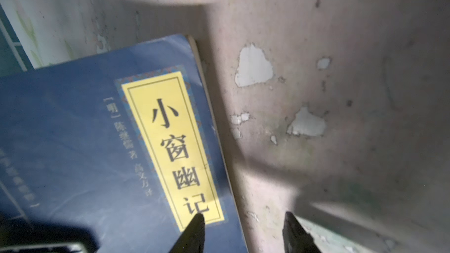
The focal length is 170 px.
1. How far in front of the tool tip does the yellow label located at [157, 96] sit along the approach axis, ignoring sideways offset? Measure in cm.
1.9 cm
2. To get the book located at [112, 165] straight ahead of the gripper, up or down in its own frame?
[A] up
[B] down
A
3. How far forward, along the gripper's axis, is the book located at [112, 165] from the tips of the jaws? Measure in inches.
0.5 in
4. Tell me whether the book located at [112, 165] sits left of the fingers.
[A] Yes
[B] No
A
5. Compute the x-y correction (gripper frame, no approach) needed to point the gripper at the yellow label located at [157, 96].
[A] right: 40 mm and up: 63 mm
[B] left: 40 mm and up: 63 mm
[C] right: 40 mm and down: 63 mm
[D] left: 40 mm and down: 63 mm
B
